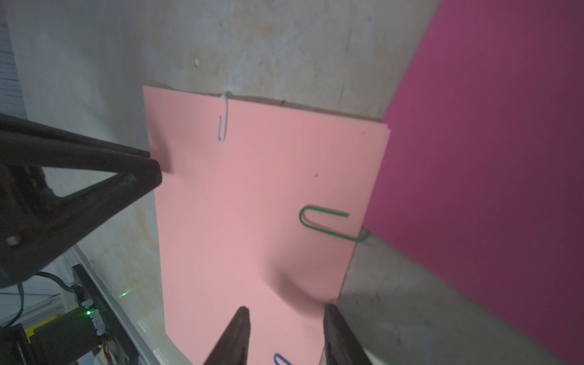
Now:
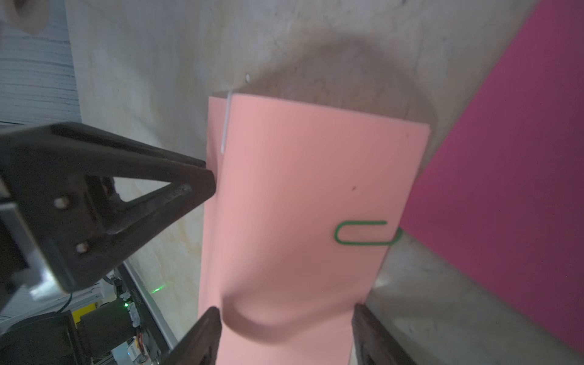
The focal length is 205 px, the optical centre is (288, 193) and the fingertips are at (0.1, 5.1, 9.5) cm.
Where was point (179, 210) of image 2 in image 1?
[124, 199]
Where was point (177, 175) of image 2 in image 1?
[118, 165]
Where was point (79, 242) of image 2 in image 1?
[10, 235]
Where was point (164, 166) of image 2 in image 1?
[102, 156]
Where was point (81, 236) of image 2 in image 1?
[11, 228]
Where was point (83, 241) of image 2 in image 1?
[15, 233]
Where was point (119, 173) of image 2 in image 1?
[48, 160]
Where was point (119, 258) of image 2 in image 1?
[57, 249]
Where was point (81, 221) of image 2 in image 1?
[10, 213]
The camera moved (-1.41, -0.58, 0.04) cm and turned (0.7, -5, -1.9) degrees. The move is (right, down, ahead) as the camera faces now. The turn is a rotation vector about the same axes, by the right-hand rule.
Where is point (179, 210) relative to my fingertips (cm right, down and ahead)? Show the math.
Match in image 1: (124, 199)
Lens distortion: small
Without the rotation = (124, 199) rotated by (-0.7, 5, 1.9) degrees = (151, 196)
Shift in x = 151 - 179 = -28 px
Pixels from centre = 151 - 288 = -137 px
Depth = (focal length * move right - pixels from centre * move ahead) / shift = (205 * (-1.41) - (-137) * 0.04) / (-28) = (-289.05 - (-5.48)) / (-28) = -283.57 / (-28) = 10.1 cm
Right of the camera = (x - centre x) * depth / focal length = (179 - 288) * 10.1 / 205 = -5.4 cm
Down from the camera = (y - centre y) * depth / focal length = (210 - 193) * 10.1 / 205 = 0.8 cm
Offset = (right, down, depth) - fingertips = (-5.4, 0.8, 10.1) - (0.1, 5.1, 9.5) = (-5.5, -4.3, 0.6) cm
Between the fingers? no
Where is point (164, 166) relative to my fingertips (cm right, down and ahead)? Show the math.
Match in image 1: (102, 156)
Lens distortion: small
Without the rotation = (102, 156) rotated by (-0.7, 5, 1.9) degrees = (134, 156)
Shift in x = 134 - 164 = -30 px
Pixels from centre = 134 - 288 = -154 px
Depth = (focal length * move right - pixels from centre * move ahead) / shift = (205 * (-1.41) - (-154) * 0.04) / (-30) = (-289.05 - (-6.16)) / (-30) = -282.89 / (-30) = 9.4 cm
Right of the camera = (x - centre x) * depth / focal length = (164 - 288) * 9.4 / 205 = -5.7 cm
Down from the camera = (y - centre y) * depth / focal length = (166 - 193) * 9.4 / 205 = -1.2 cm
Offset = (right, down, depth) - fingertips = (-5.7, -1.2, 9.4) - (0.1, 5.1, 9.5) = (-5.8, -6.3, -0.1) cm
Between the fingers? no
